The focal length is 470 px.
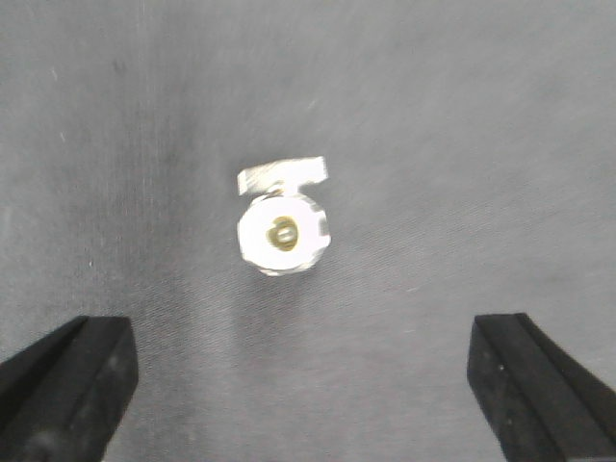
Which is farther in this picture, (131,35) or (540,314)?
(131,35)

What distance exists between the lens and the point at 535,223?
0.293 m

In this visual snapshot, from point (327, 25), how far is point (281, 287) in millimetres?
170

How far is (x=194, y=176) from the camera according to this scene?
305 millimetres

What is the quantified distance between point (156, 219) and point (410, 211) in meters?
0.161

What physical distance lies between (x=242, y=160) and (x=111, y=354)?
0.218 m

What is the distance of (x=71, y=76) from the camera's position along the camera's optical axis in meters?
0.316

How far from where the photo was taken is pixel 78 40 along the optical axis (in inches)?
12.48

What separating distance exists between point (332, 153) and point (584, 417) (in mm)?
236

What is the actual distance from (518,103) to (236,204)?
0.614 ft

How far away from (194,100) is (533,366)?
0.265m

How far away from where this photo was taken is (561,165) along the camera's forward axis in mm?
294

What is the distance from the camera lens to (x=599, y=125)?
295 millimetres

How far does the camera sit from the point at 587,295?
0.290 m

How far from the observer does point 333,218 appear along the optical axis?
0.981 ft

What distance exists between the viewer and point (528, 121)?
0.297 metres

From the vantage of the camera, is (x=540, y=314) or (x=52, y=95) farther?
(x=52, y=95)

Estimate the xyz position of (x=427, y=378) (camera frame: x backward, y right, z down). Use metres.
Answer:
(-0.292, 0.080, 0.103)

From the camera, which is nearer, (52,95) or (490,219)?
(490,219)

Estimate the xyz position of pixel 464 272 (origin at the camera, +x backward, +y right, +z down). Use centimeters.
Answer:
(-29.3, 10.3, 3.8)

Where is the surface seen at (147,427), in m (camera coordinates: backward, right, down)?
(-0.284, -0.088, 0.129)
